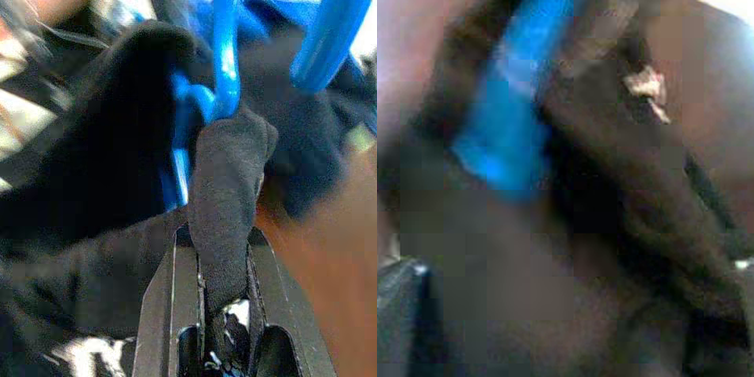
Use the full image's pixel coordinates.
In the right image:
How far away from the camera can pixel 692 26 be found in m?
0.444

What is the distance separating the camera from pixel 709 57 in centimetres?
41.7

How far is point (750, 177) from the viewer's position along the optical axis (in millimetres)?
344

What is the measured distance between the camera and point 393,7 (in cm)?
49.2

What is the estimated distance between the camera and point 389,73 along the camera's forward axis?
1.422 ft

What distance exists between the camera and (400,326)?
8.9 centimetres

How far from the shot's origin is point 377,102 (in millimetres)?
414
